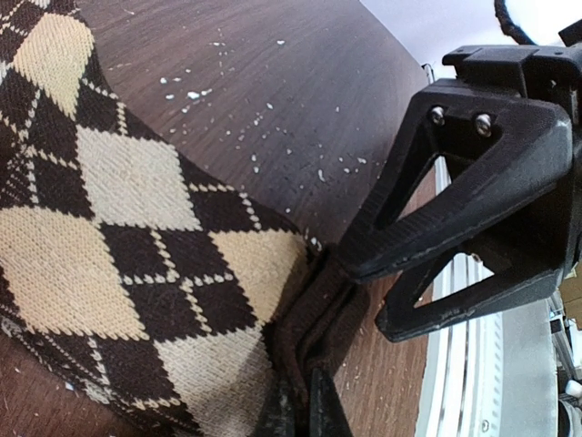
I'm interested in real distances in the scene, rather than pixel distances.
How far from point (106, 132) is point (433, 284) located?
203 mm

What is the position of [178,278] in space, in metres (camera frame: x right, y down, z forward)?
(-0.035, 0.015, 0.083)

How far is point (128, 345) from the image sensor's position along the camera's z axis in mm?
67

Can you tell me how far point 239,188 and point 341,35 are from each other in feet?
0.80

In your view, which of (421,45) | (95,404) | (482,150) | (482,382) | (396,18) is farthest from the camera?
(421,45)

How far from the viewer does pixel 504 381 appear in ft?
0.72

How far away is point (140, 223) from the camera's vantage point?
0.08m

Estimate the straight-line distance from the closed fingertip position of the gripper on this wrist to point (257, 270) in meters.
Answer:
0.04

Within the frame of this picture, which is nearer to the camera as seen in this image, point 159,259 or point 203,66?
point 159,259

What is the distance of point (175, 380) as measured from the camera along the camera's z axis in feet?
0.23

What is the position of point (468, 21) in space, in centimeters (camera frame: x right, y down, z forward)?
(33.1, -40.1, 44.1)

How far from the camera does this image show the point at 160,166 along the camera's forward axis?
93 millimetres

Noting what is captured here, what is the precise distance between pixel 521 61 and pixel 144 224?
0.438 ft

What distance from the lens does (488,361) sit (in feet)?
0.69

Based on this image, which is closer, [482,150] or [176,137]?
[482,150]

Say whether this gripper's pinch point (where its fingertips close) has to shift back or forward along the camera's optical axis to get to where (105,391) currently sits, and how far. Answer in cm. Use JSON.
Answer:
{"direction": "back", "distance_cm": 3.4}

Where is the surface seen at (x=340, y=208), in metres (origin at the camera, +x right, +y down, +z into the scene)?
(0.021, -0.009, 0.158)

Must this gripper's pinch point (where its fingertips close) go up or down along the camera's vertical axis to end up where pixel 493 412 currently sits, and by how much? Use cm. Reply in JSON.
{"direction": "down", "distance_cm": 10.4}

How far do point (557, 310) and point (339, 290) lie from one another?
76.8 cm

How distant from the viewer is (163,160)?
3.72 inches

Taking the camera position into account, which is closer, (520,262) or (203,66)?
(520,262)

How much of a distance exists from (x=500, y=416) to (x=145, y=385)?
0.29 metres

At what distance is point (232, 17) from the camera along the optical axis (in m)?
0.17

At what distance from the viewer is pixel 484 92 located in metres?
0.09

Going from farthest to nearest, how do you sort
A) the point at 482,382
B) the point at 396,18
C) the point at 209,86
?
the point at 396,18 > the point at 482,382 > the point at 209,86

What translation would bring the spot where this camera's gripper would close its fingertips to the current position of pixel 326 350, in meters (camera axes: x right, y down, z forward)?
(0.008, -0.011, 0.003)

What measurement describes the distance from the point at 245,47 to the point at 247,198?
11.3cm
